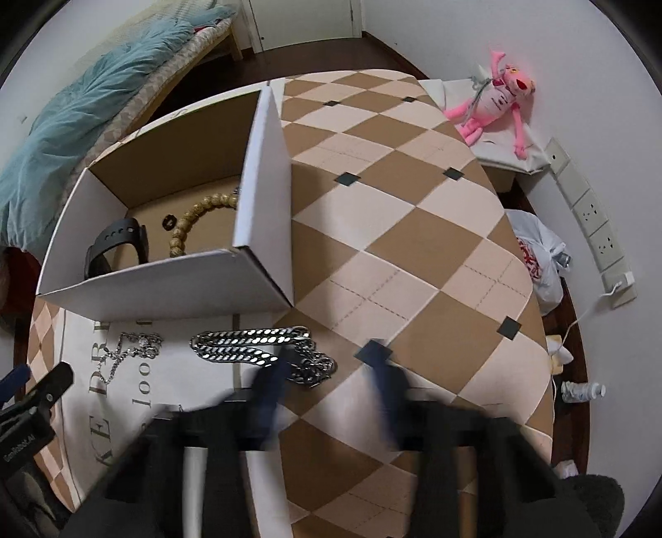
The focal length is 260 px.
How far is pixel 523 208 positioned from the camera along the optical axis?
23.13 inches

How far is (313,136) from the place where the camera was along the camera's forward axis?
19.6cm

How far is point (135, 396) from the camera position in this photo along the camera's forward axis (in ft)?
0.413

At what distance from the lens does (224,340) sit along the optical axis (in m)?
0.136

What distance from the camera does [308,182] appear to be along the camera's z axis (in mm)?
175

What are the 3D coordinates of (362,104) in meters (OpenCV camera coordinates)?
(0.034, -0.180, 0.213)

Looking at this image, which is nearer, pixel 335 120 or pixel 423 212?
pixel 423 212

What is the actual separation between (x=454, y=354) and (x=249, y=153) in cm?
13.9

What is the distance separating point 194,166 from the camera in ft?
0.547

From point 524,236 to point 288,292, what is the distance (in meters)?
0.590

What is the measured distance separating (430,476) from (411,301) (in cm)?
10.0

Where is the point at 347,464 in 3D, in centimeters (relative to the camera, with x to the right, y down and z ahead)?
(1.0, 9.3, 10.6)

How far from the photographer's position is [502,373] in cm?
11.3

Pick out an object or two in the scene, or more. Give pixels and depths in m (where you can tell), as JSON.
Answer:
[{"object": "heavy chain", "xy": [248, 346]}, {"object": "box", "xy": [166, 290], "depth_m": 0.100}, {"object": "black watch", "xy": [118, 233], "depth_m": 0.110}, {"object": "pink toy", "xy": [497, 99], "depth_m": 0.439}, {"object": "bead bracelet", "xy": [188, 215]}]

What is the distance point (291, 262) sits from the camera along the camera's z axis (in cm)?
14.8

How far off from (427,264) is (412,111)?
6.79 inches

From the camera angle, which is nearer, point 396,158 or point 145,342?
point 145,342

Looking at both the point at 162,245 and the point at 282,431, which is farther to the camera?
the point at 162,245
